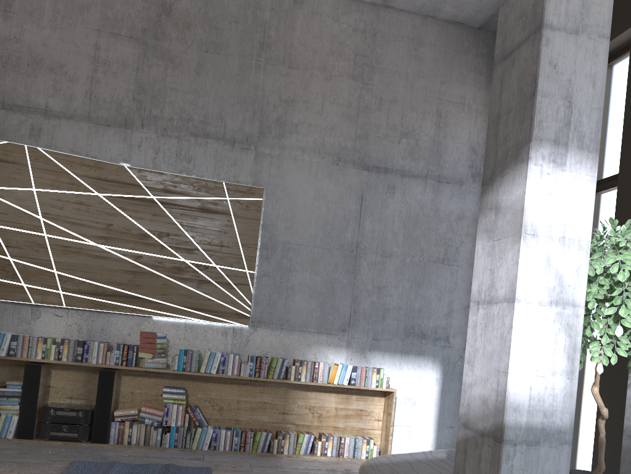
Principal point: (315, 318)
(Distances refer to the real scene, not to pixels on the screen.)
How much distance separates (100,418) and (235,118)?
343cm

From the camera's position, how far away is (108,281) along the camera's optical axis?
5503mm

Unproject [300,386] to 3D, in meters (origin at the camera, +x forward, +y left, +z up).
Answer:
(5.99, 0.17, -0.75)

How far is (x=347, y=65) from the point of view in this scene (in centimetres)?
612

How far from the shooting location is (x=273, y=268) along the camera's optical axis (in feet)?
19.5

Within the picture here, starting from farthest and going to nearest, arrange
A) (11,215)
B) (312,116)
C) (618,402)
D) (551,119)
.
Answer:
(312,116)
(11,215)
(618,402)
(551,119)

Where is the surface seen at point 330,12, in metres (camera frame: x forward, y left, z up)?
(6.08, -0.17, 3.44)

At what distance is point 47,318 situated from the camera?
5488 mm

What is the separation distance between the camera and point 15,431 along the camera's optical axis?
205 inches

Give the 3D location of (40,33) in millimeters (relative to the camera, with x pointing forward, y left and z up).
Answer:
(5477, 2783, 2890)

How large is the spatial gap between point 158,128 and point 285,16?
191 centimetres

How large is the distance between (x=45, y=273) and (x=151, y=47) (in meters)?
2.60

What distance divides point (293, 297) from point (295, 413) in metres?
1.28

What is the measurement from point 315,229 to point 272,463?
255cm

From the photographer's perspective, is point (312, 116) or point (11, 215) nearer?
point (11, 215)

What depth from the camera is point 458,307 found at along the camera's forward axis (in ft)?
21.0

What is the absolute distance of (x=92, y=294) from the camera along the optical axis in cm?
549

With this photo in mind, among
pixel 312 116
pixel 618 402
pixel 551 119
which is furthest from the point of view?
pixel 312 116

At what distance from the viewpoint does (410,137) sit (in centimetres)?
627

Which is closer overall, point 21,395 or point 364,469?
point 364,469

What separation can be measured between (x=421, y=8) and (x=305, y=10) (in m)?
1.33

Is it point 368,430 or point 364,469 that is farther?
point 368,430

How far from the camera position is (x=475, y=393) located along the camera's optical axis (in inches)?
121
